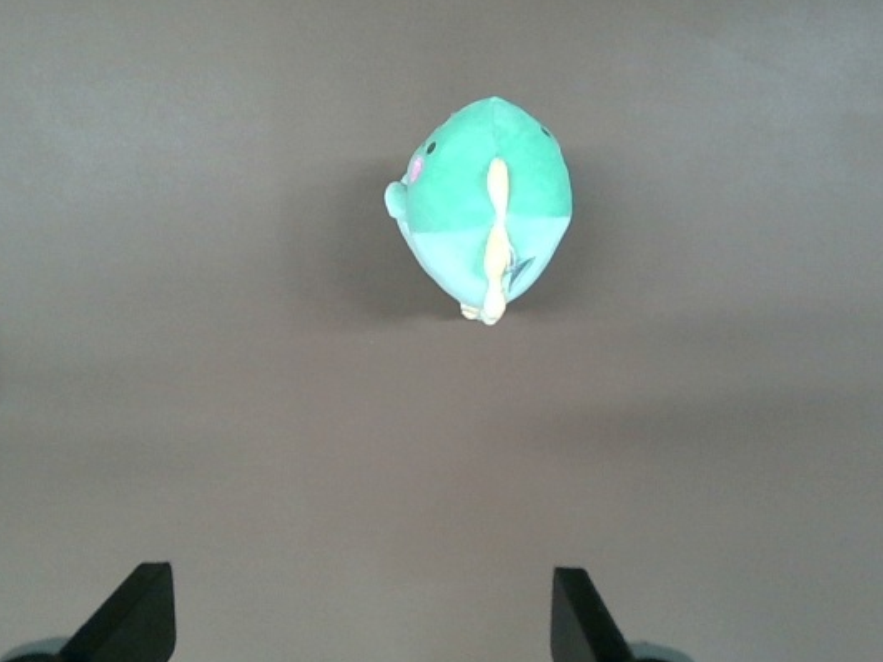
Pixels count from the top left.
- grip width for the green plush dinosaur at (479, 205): 11.1 cm
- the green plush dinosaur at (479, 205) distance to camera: 36.8 cm
